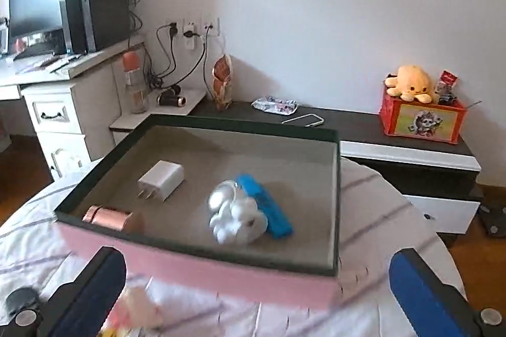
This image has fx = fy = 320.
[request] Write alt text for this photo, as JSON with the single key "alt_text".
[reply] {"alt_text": "A shallow pink-sided box holding a white charger and other small items on a cloth-covered round table, with a low dark cabinet behind it."}
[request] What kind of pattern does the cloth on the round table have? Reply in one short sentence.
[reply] The white cloth has grey stripes on it.
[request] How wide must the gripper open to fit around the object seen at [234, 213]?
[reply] 5.3 cm.
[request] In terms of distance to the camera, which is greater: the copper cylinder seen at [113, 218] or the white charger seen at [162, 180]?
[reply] The white charger.
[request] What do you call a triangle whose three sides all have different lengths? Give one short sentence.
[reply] It is called a scalene triangle.
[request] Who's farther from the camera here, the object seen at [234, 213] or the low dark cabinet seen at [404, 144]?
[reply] The low dark cabinet.
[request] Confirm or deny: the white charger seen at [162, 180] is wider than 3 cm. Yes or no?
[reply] Yes.
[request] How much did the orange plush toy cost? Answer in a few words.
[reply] Can't tell from the photo.
